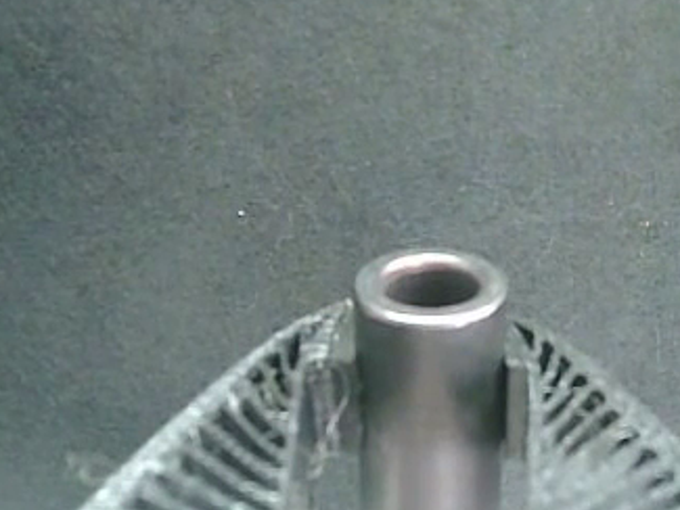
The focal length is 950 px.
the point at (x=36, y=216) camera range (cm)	24.4
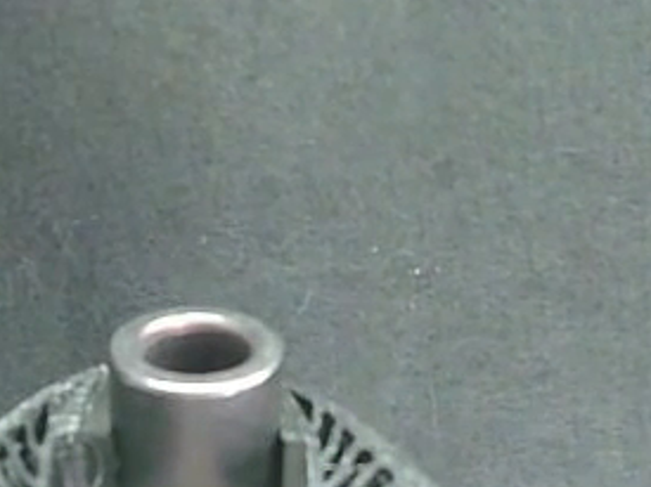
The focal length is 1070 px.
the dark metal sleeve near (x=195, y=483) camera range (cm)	12.0
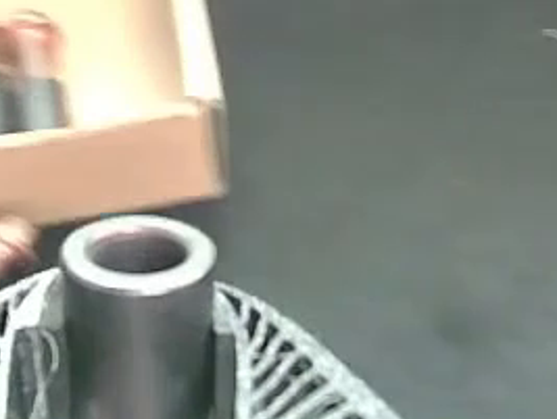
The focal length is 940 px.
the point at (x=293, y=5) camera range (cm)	33.2
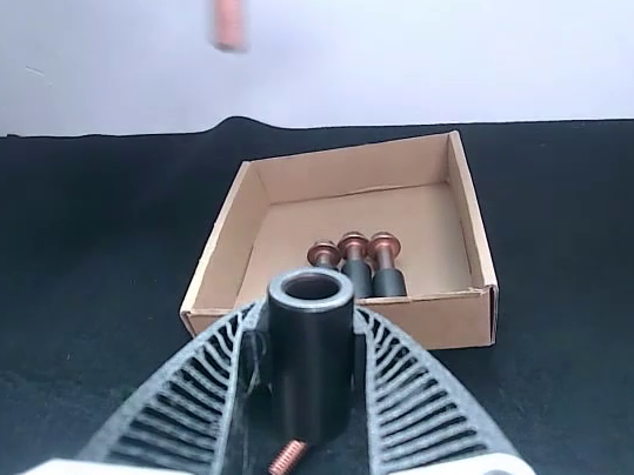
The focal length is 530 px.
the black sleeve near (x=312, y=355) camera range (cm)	12.1
